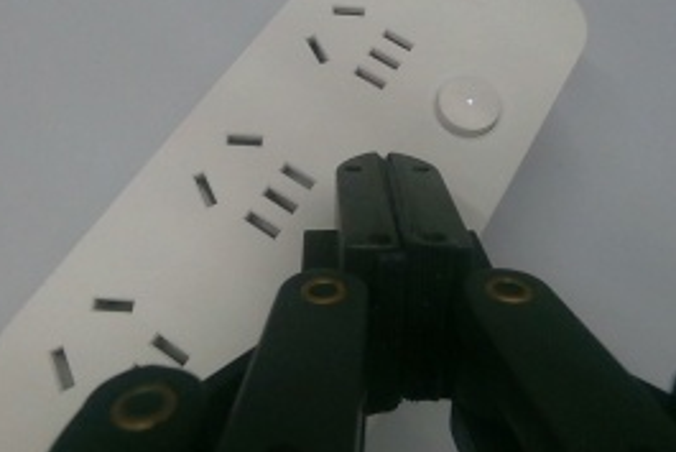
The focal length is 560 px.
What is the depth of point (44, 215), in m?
0.142
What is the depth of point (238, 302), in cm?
10.5
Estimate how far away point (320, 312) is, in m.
0.067
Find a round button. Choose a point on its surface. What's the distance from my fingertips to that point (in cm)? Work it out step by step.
Where the fingertips would meet: at (367, 198), depth ≈ 11.2 cm
Round button: at (468, 100), depth ≈ 12.3 cm
Ahead = object depth − fingertip depth = 12.3 − 11.2 = 1.1 cm
Right of the fingertips ≈ 2.3 cm
Down from the fingertips ≈ -2.1 cm
Straight-line distance = √(ahead² + right² + down²) = √(1.1² + 2.3² + (-2.1)²) = 3.3 cm
